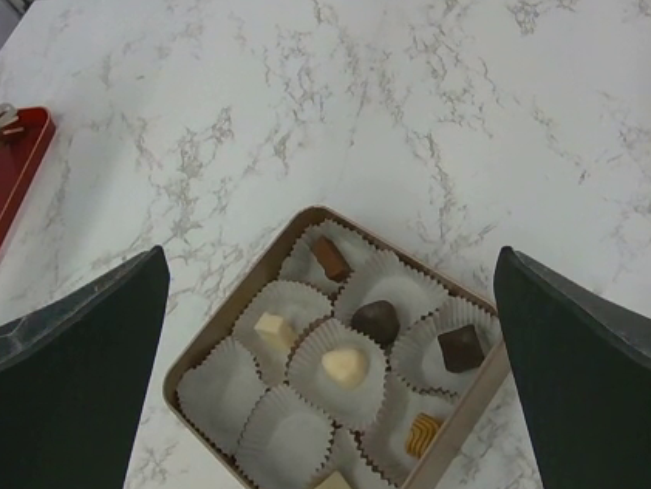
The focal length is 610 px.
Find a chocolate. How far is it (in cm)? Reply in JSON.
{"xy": [460, 344], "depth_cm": 41.5}
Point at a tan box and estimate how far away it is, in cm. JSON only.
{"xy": [473, 401], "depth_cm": 37.5}
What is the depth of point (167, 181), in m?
0.617
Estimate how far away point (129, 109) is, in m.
0.703
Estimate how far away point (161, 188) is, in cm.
61.6
